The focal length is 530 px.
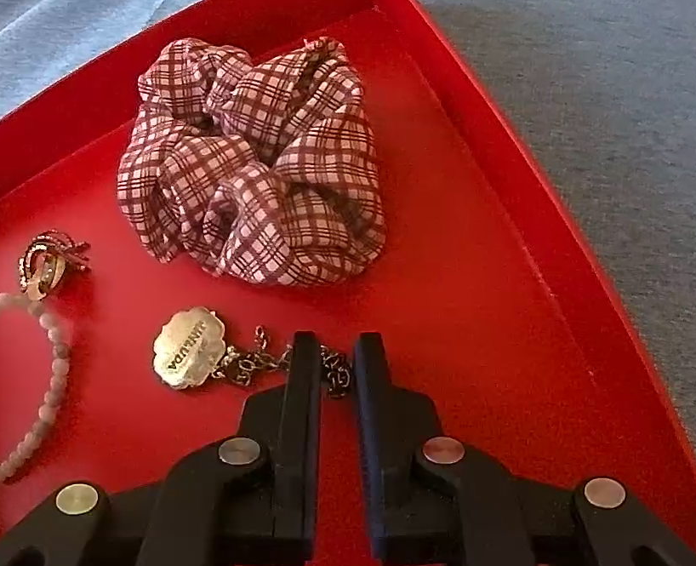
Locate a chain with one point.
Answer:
(252,365)

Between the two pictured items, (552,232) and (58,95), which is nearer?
(552,232)

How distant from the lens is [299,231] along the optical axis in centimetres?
12.9

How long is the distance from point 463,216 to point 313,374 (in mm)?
66

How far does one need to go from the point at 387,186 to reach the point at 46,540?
12.8 cm

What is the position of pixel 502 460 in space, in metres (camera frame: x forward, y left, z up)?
(0.119, -0.037, -0.044)

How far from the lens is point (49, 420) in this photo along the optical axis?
15.3 centimetres

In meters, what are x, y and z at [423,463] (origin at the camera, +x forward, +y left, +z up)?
(0.082, -0.012, -0.030)

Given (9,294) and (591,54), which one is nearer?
(591,54)

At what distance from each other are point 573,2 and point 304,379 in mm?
165

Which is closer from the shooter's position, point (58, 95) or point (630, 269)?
point (630, 269)

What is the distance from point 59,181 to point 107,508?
0.546 ft

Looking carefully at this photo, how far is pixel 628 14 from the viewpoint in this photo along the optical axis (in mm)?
154

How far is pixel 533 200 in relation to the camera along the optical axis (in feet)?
0.38

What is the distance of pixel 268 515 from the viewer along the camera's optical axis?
7.4cm

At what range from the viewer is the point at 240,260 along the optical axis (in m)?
0.12

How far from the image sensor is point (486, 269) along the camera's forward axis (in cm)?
13.7

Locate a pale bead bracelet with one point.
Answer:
(52, 374)

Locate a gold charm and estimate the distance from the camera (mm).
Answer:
(190, 349), 147 mm

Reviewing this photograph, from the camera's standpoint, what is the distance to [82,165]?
0.628 feet
